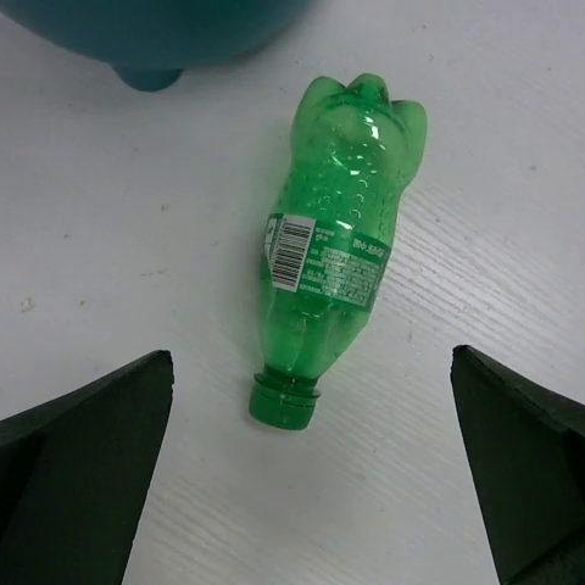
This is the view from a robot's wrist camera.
What forward advance puts the fingertips level with the green bottle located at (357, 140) in cm? Write numbers in words. Ten centimetres
What forward advance puts the fingertips level with the label in cm? Write numbers in words. Six centimetres
Is the green bottle left or right of the gripper, and by how much in cm? Write numbers in words. Right by two centimetres
gripper axis vs the label: inside 3 centimetres? Yes
